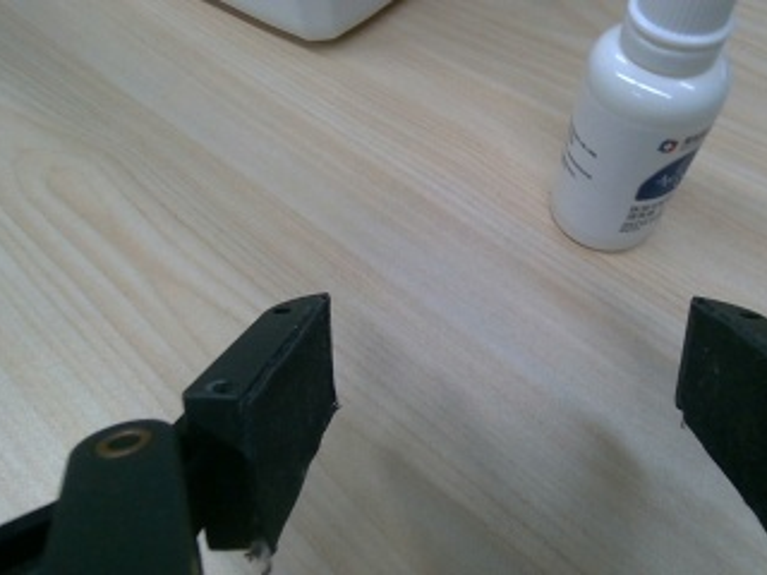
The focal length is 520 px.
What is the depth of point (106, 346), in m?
0.13
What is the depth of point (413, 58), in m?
0.19
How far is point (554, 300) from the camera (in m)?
0.14
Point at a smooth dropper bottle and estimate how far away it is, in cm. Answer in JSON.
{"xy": [657, 75], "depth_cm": 10.3}
